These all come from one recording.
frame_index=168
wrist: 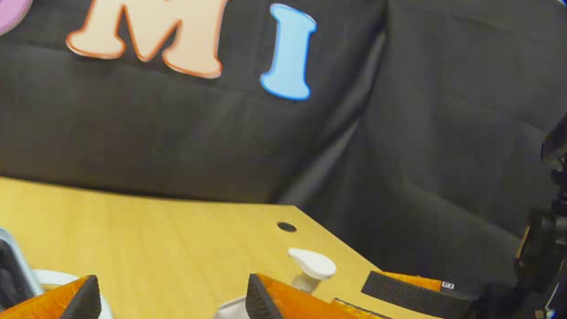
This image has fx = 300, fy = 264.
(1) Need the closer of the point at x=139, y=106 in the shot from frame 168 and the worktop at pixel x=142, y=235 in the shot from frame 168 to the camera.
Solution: the worktop at pixel x=142, y=235 in the shot from frame 168
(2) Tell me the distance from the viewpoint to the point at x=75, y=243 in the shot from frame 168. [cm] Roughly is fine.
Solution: approximately 34 centimeters
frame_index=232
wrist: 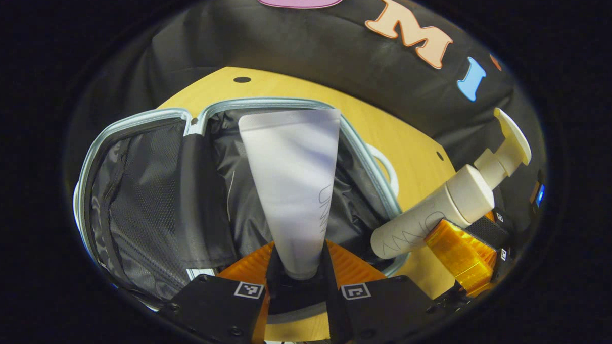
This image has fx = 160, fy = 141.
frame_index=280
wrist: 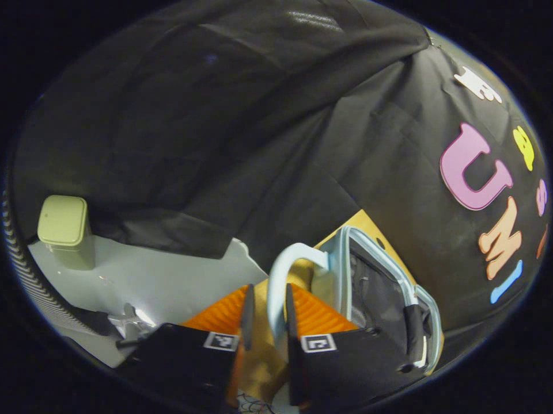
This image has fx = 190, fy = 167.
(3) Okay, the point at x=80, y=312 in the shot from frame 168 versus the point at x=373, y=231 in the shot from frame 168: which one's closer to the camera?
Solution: the point at x=80, y=312 in the shot from frame 168
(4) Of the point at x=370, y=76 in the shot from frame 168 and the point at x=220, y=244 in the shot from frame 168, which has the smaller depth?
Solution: the point at x=220, y=244 in the shot from frame 168
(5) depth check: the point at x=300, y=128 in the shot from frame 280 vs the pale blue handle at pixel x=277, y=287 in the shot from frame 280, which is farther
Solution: the point at x=300, y=128 in the shot from frame 280
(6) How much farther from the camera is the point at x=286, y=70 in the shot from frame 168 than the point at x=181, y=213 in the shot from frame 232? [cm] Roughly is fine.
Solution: 61 centimeters
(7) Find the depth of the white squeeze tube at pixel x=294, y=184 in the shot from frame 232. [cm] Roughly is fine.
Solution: approximately 7 centimeters
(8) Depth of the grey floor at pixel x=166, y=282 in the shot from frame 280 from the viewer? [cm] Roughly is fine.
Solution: approximately 62 centimeters
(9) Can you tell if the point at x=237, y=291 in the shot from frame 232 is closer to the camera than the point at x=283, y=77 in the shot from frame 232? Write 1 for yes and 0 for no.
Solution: 1
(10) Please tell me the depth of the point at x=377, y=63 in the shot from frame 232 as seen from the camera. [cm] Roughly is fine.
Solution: approximately 38 centimeters
